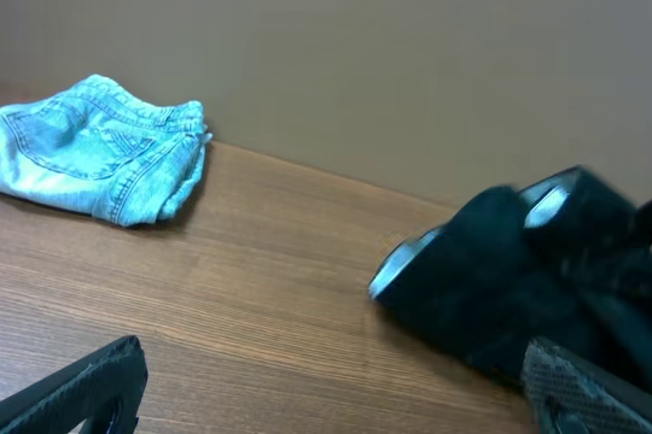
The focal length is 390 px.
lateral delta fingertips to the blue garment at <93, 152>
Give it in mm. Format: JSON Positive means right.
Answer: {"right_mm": -264}
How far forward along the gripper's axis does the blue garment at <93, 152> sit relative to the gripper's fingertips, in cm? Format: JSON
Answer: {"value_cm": 33.6}
